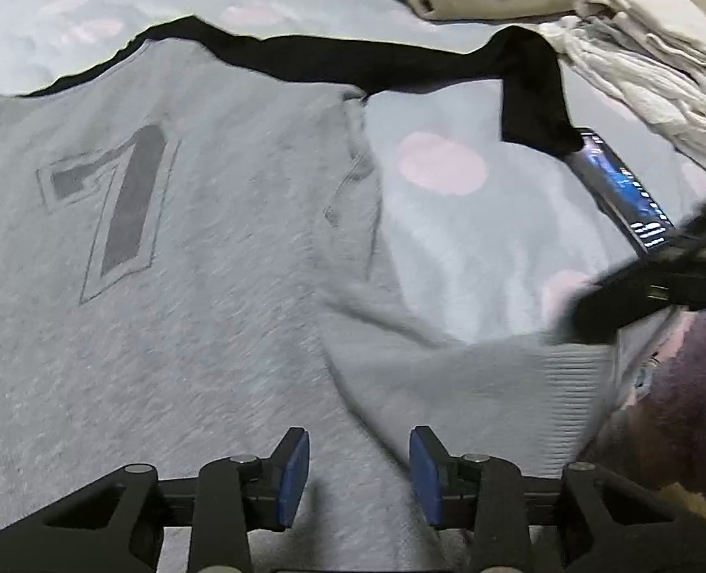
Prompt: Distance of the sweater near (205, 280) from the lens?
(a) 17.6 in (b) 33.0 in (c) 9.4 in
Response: (c) 9.4 in

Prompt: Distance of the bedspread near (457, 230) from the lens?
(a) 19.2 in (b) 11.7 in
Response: (b) 11.7 in

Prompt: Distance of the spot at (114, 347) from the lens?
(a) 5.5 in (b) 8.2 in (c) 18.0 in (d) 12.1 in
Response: (b) 8.2 in

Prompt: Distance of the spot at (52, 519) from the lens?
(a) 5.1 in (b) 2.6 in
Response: (b) 2.6 in

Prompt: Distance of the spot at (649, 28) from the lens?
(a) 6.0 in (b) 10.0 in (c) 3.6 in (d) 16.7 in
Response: (d) 16.7 in

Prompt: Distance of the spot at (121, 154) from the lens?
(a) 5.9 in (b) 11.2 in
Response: (b) 11.2 in

